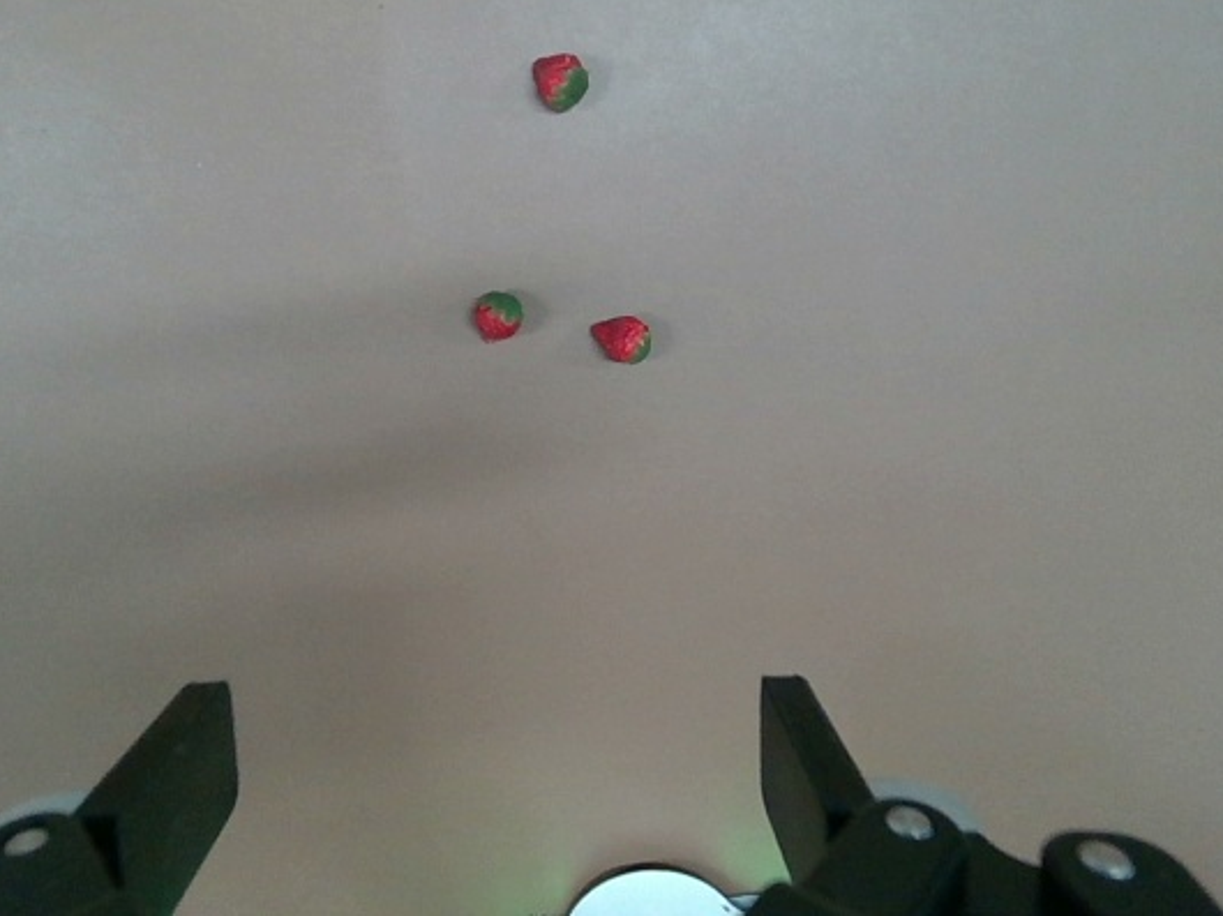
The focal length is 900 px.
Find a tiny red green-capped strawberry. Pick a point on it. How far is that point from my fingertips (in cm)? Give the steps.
Where the fingertips would meet: pixel (498, 691), depth: about 16.4 cm
Tiny red green-capped strawberry: pixel (559, 74), depth: about 55.3 cm
Ahead = object depth - fingertip depth = 55.3 - 16.4 = 38.9 cm
Right of the fingertips: about 1.2 cm
Down from the fingertips: about -24.0 cm
Straight-line distance = sqrt(ahead^2 + right^2 + down^2) = sqrt(38.9^2 + 1.2^2 + (-24.0)^2) = 45.7 cm
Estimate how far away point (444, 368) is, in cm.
62.3
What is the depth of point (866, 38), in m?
0.565
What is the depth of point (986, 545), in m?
0.651
